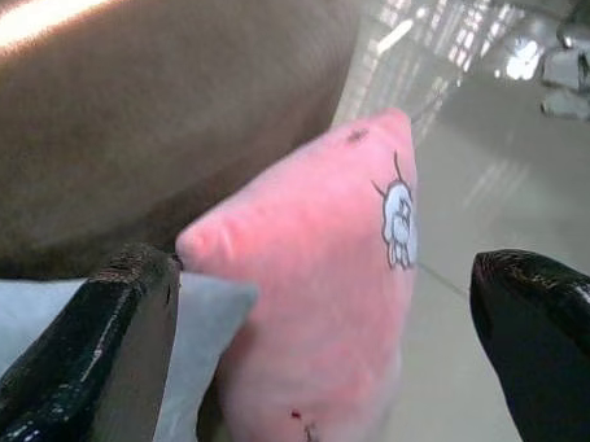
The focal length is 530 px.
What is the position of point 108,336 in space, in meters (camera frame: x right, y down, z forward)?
(-0.024, 0.015, 0.067)

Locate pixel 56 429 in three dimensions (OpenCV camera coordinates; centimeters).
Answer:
(-2.6, 2.3, 5.6)

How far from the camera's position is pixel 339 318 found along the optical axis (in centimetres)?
43.3

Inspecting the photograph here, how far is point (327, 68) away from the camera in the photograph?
1.623 feet

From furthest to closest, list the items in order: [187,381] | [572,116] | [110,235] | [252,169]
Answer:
1. [572,116]
2. [252,169]
3. [110,235]
4. [187,381]

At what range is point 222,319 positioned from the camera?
0.285m

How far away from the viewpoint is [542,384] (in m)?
0.079

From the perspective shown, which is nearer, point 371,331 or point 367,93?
point 371,331

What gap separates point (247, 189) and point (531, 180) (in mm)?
795

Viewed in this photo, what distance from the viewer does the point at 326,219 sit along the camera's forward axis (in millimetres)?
398

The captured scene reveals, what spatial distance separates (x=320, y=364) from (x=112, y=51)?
0.968ft

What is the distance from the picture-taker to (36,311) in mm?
262

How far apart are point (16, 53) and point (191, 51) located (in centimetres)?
12.0

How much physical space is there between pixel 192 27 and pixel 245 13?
57 millimetres

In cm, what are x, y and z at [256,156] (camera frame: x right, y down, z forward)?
(-3.2, -5.3, 43.2)

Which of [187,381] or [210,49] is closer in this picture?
[187,381]

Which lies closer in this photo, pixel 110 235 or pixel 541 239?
pixel 110 235

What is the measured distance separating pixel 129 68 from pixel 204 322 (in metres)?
0.194

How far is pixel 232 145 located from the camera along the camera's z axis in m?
0.408

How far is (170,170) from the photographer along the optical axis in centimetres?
37.3

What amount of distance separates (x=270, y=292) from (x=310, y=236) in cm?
5.0

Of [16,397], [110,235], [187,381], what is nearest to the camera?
[16,397]

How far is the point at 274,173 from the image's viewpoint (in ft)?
1.363
